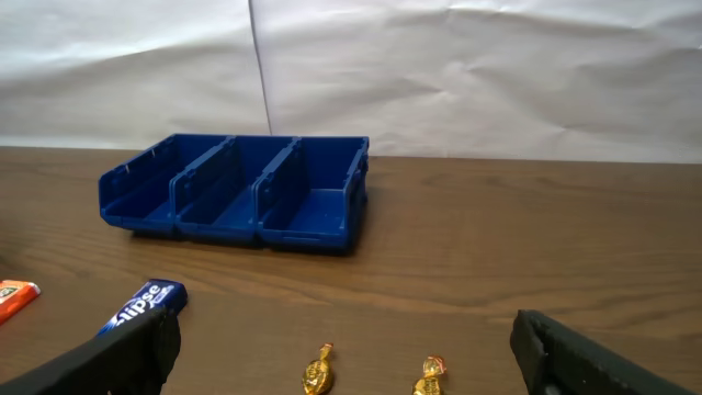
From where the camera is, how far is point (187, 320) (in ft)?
1.070

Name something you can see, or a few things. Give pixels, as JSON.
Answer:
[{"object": "blue bar", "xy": [144, 305]}, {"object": "blue three-compartment tray", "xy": [247, 209]}]

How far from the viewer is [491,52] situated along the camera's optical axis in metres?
0.496

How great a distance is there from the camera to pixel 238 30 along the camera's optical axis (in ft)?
1.786

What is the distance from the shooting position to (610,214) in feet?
1.423

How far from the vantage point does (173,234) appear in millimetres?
415

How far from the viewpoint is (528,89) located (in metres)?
0.512

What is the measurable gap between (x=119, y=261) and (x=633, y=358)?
0.500 metres

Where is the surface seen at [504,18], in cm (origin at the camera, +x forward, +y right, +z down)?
(47.4, 20.6, -24.3)

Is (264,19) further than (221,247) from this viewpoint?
Yes

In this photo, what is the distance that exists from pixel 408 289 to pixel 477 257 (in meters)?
0.090

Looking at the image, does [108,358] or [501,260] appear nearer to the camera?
[108,358]

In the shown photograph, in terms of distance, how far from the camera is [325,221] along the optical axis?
0.450 meters

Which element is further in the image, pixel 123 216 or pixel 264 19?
pixel 264 19

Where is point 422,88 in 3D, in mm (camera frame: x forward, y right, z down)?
(535, 110, -168)

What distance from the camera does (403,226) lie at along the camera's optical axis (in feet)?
1.433

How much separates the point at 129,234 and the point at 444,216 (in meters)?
0.400

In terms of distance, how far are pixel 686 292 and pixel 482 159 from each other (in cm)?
31.5
